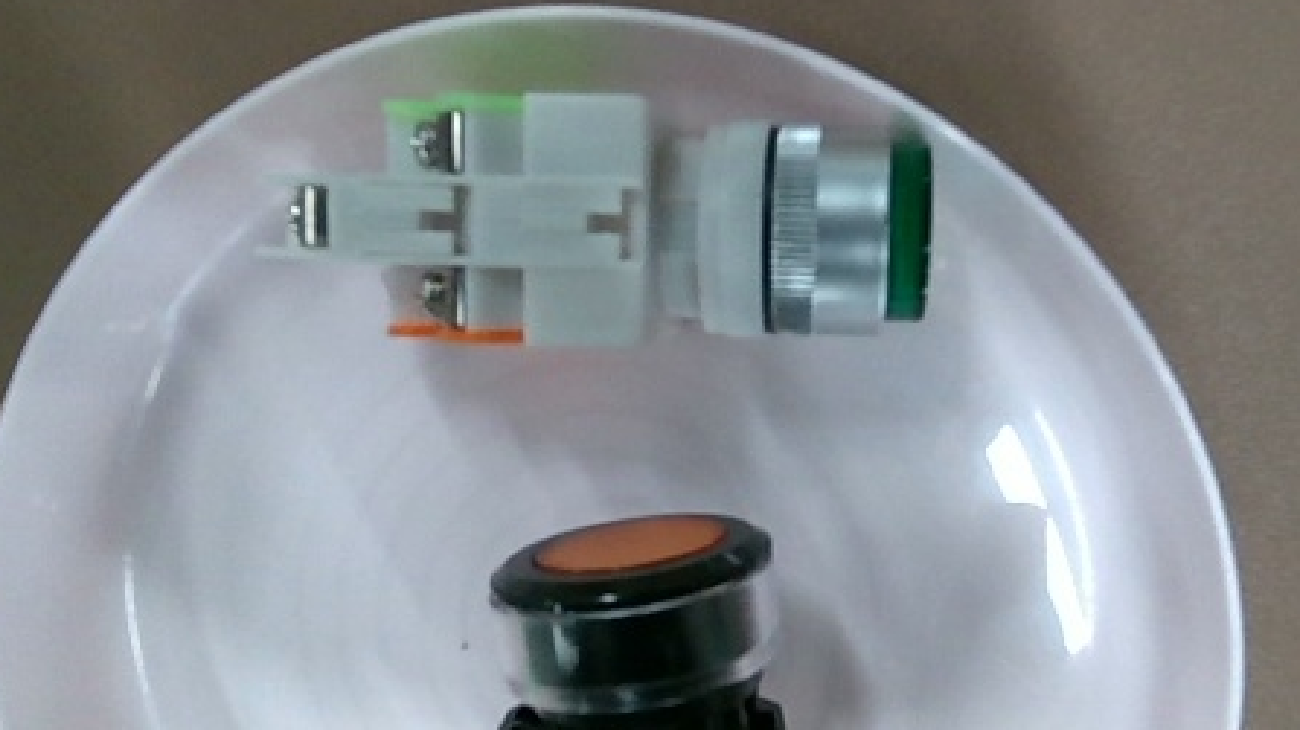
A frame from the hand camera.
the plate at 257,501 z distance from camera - 17.8cm
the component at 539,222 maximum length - 7.8cm
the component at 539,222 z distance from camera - 13.3cm
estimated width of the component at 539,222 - 2.9cm
